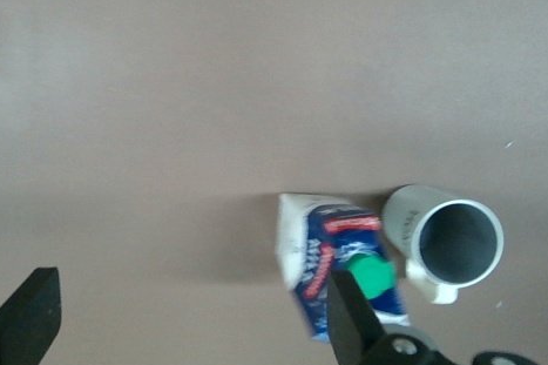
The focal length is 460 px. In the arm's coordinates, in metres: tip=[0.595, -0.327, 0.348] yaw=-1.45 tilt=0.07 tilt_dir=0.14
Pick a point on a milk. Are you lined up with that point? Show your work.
Milk: at (322, 251)
Where the gripper would land: (214, 175)
Error right in the picture ~ 0.089 m
Error up in the picture ~ -0.046 m
Picture right, in the arm's axes = (cos(yaw), sin(yaw)) = (cos(-1.45), sin(-1.45)) = (0.121, -0.993)
Picture up, in the arm's axes = (-sin(yaw), cos(yaw)) = (0.993, 0.121)
Move = error right * picture right + error up * picture up = 0.089 * (0.121, -0.993) + (-0.046) * (0.993, 0.121) = (-0.035, -0.094) m
Goal = tip + move = (0.595, -0.327) + (-0.035, -0.094) = (0.560, -0.421) m
Distance to move = sqrt((-0.035)**2 + (-0.094)**2) = 0.100 m
Lined up (within 0.02 m)? 0.100 >= 0.02, so no
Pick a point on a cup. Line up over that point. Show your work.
Cup: at (445, 243)
Where the gripper would land: (214, 175)
Error right in the picture ~ 0.249 m
Error up in the picture ~ -0.078 m
Picture right, in the arm's axes = (cos(yaw), sin(yaw)) = (cos(-1.45), sin(-1.45)) = (0.121, -0.993)
Picture up, in the arm's axes = (-sin(yaw), cos(yaw)) = (0.993, 0.121)
Move = error right * picture right + error up * picture up = 0.249 * (0.121, -0.993) + (-0.078) * (0.993, 0.121) = (-0.047, -0.257) m
Goal = tip + move = (0.595, -0.327) + (-0.047, -0.257) = (0.548, -0.584) m
Distance to move = sqrt((-0.047)**2 + (-0.257)**2) = 0.261 m
Lined up before moving (within 0.02 m)? 0.261 >= 0.02, so no
